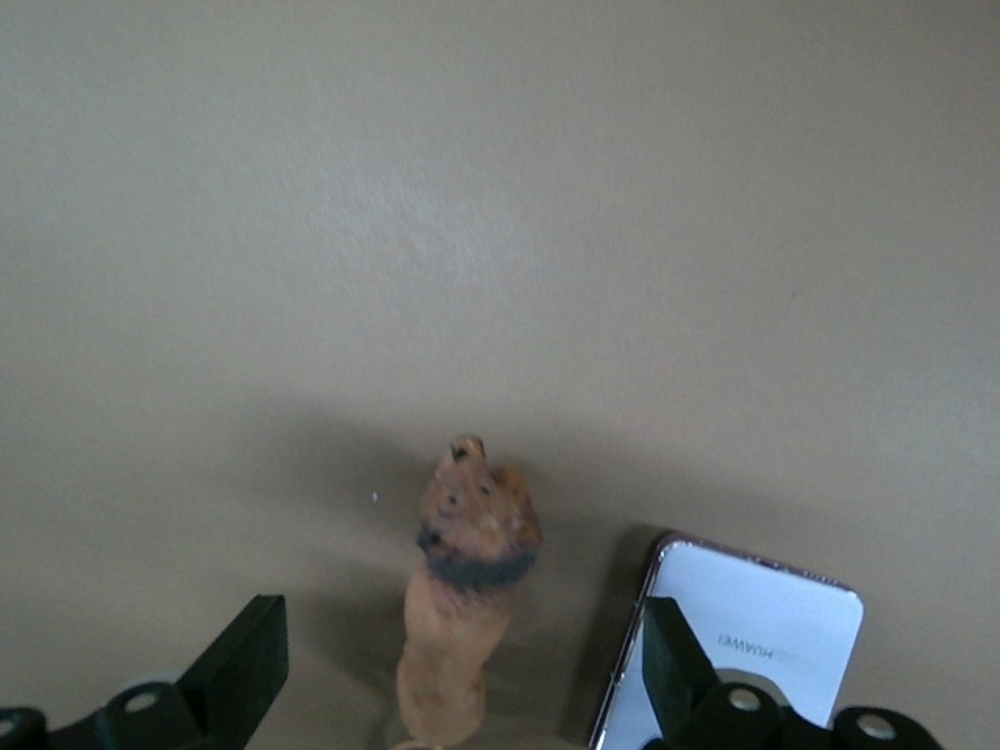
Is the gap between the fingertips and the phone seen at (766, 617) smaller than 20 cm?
Yes.

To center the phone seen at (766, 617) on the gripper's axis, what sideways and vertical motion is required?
Right by 10.4 cm, down by 2.6 cm.

